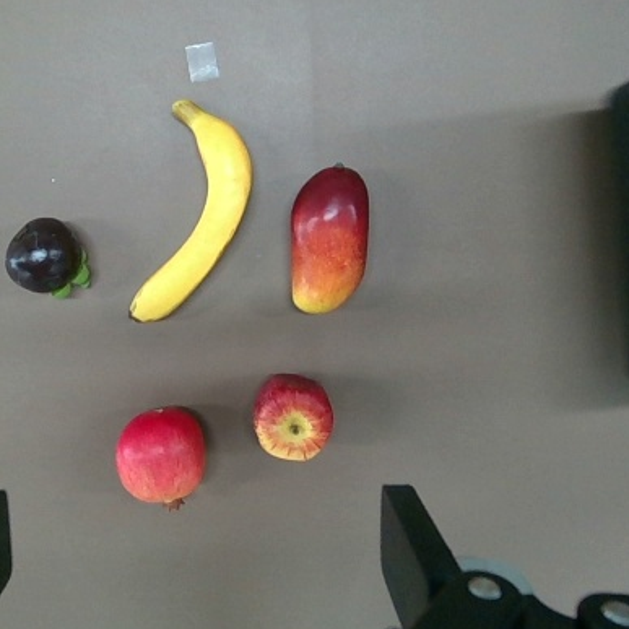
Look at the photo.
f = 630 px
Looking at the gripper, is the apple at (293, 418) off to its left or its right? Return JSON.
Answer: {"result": "right"}
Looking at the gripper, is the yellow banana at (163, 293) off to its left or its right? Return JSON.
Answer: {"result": "left"}
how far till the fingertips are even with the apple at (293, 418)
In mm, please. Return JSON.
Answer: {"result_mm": 342}
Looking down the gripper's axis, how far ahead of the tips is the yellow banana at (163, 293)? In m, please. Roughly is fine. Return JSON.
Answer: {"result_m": 0.36}
